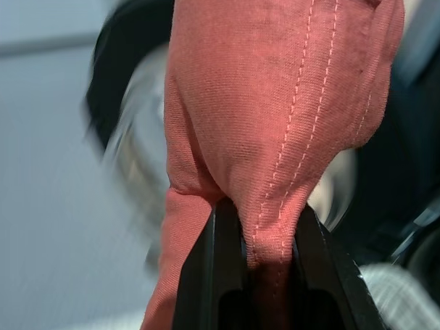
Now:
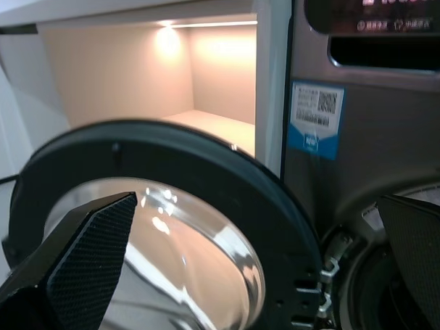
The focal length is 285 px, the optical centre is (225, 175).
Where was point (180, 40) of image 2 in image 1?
out of view
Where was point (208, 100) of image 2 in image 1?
out of view
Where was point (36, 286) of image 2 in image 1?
on the gripper
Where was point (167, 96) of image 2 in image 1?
out of view
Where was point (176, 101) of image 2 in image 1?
out of view
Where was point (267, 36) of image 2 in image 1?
out of view
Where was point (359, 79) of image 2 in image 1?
out of view
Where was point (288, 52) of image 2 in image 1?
out of view
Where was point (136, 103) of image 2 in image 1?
out of view
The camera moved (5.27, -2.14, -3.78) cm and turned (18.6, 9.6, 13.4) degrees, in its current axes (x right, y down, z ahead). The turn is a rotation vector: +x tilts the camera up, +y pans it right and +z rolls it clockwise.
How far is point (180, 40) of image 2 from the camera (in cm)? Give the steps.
In image 1: out of view, so can't triangulate
Depth by eye ≈ 103.1 cm
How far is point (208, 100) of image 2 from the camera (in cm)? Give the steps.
In image 1: out of view, so can't triangulate
Depth by eye ≈ 112.5 cm
